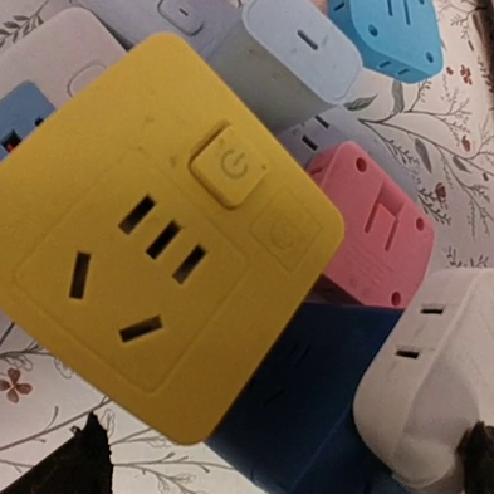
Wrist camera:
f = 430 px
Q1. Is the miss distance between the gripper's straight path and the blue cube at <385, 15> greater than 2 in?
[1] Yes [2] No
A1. 1

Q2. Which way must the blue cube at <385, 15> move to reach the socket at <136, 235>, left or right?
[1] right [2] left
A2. 2

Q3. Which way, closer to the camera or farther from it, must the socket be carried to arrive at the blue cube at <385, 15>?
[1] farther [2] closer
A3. 1

